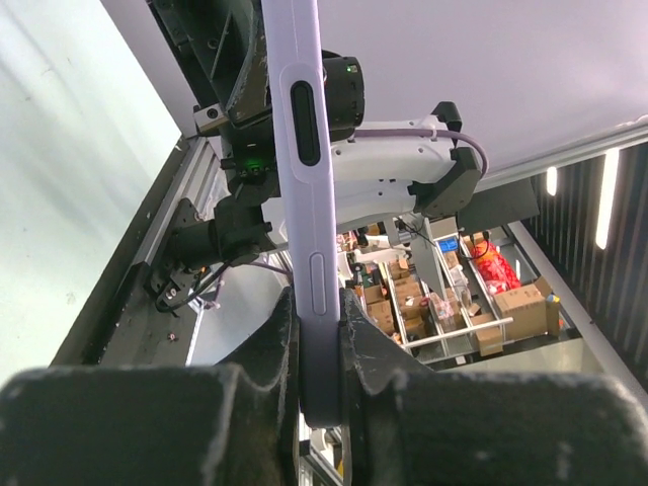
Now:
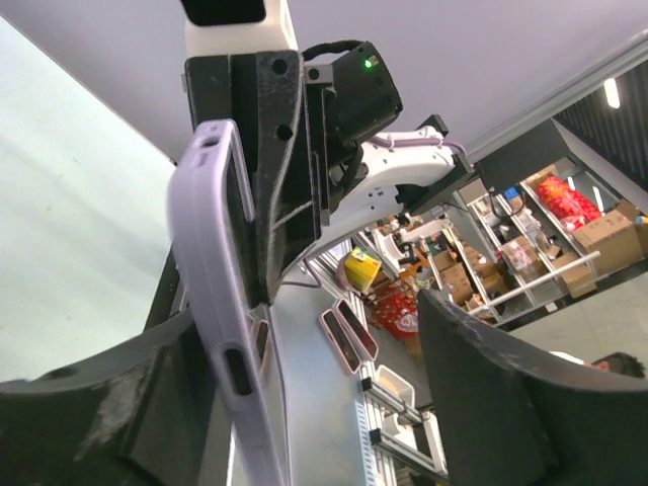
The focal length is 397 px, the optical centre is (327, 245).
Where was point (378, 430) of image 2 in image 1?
[308, 442]
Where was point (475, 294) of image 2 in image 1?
[396, 333]
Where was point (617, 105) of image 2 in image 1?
[553, 193]
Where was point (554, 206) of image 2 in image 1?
[483, 267]
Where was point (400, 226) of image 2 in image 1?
[357, 246]
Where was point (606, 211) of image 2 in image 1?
[525, 283]
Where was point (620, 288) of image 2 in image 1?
[521, 355]
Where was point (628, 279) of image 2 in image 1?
[530, 349]
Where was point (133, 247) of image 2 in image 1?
[110, 177]
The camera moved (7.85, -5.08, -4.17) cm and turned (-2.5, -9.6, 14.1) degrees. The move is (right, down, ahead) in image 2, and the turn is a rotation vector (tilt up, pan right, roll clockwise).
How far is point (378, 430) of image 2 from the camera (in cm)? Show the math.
In image 1: (308, 442)
Lens distortion: small
With the camera's turn undone = (308, 442) rotated by (2.5, 9.6, -14.1) degrees = (420, 414)
Shift in x = 420 - 378 = 42 px
Pixels from centre = 420 - 327 = 93 px
Depth = (focal length * move right - pixels from centre * move ahead) / shift = (397 * 7.85 - 93 * (-4.17)) / 42 = (3116.45 - (-387.81)) / 42 = 3504.26 / 42 = 83.4 cm
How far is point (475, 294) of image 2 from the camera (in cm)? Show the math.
In image 1: (396, 333)
Lens distortion: small
With the camera's turn undone = (396, 333) rotated by (2.5, 9.6, -14.1) degrees = (484, 290)
Shift in x = 484 - 475 = 9 px, too small to triangulate
Depth by eye ≈ 463.6 cm
